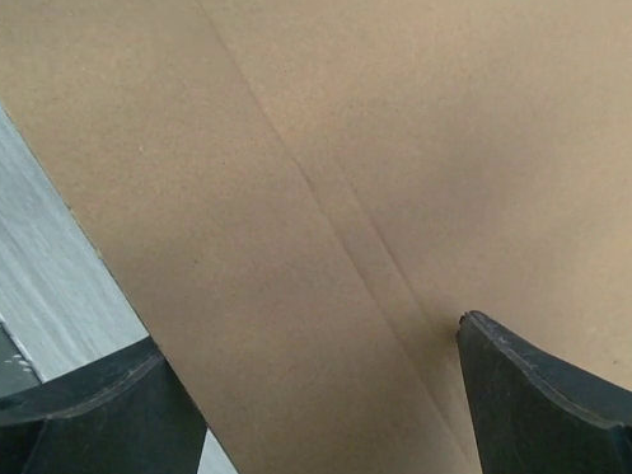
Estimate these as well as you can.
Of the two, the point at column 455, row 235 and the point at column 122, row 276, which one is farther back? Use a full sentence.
Comparing the point at column 455, row 235 with the point at column 122, row 276, the object at greater depth is the point at column 455, row 235.

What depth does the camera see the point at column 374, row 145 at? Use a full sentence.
In camera coordinates, the point at column 374, row 145 has a depth of 146 mm.

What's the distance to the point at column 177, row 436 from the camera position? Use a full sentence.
The distance from the camera to the point at column 177, row 436 is 111 mm.

